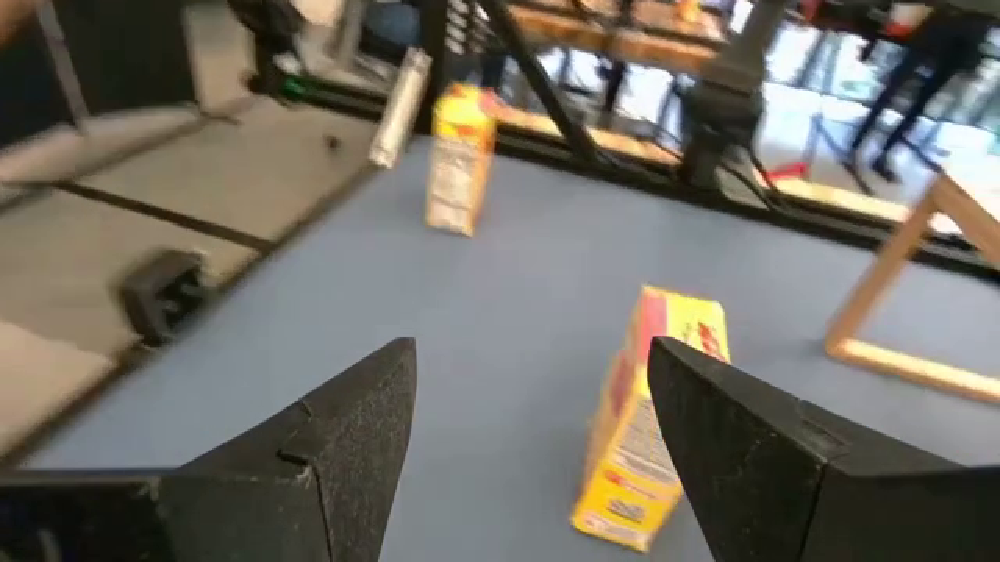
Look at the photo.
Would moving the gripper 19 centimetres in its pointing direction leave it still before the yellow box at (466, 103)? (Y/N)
Y.

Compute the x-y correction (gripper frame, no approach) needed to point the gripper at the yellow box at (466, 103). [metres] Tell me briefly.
Shift 0.039 metres to the left and 0.041 metres up.

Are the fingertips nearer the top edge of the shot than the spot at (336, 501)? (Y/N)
Y.

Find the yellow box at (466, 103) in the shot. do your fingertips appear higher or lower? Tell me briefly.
The fingertips are lower in the shot.

